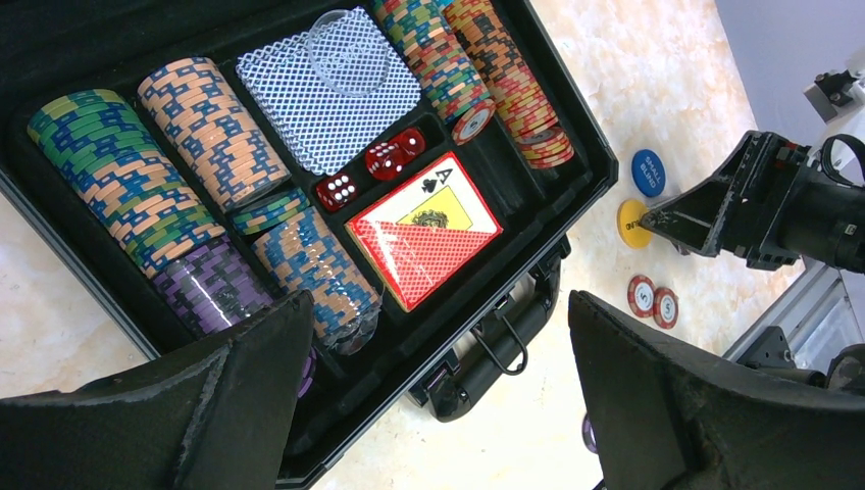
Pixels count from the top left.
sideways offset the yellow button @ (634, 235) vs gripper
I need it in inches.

Just about 7.3 inches to the right.

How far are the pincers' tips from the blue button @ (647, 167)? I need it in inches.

14.6 inches away.

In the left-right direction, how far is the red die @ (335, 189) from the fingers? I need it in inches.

Maybe 2.4 inches to the left.

